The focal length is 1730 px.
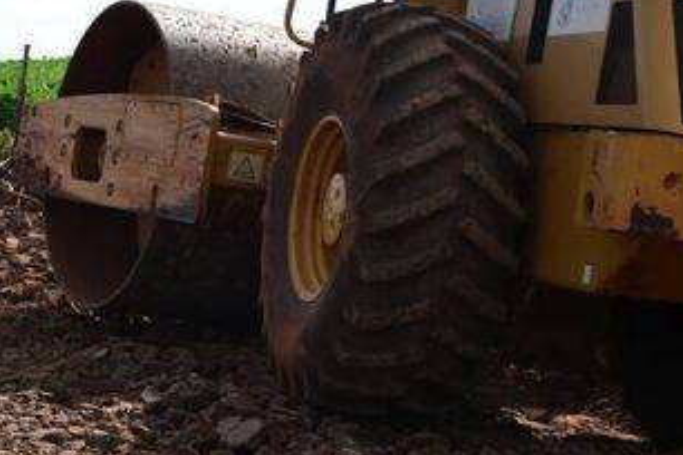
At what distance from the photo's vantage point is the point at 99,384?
7.11m

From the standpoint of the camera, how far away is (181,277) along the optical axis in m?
8.06

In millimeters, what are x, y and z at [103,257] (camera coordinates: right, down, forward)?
(-1337, 168, 9701)

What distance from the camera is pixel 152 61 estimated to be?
32.4 ft

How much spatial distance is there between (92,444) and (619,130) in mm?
2060

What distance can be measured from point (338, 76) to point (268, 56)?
208 centimetres

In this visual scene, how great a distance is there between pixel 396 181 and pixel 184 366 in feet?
6.49

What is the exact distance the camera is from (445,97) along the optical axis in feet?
19.3

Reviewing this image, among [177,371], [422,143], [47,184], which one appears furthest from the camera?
[47,184]

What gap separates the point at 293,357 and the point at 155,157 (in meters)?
1.74

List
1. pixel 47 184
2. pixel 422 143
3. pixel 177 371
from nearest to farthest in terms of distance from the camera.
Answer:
pixel 422 143
pixel 177 371
pixel 47 184

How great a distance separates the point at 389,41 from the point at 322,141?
0.72 m

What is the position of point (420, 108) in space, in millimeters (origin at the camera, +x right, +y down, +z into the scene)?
(263, -398, 5867)

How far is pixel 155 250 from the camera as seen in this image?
7.92 meters

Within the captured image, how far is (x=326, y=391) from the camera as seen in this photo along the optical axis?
19.8 ft

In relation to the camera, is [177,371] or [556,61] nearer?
[556,61]

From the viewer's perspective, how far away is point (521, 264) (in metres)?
6.06

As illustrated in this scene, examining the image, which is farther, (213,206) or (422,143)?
(213,206)

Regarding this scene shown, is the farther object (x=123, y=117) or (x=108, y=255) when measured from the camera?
(x=108, y=255)

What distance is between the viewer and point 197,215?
290 inches

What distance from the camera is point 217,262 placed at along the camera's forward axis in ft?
26.4

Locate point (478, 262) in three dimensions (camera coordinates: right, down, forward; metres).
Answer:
(0.46, 0.12, 5.84)

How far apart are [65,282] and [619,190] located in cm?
451
